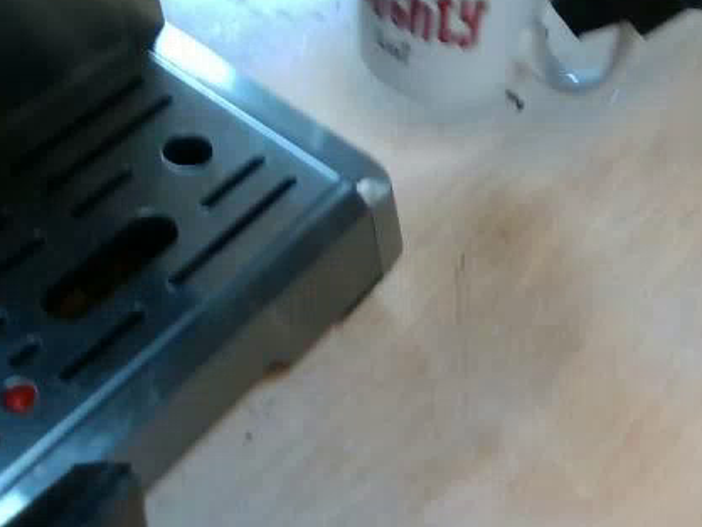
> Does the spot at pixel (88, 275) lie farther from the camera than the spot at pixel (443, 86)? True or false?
False
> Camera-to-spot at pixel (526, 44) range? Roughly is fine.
43 centimetres
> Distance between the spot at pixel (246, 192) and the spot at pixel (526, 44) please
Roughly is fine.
14 centimetres
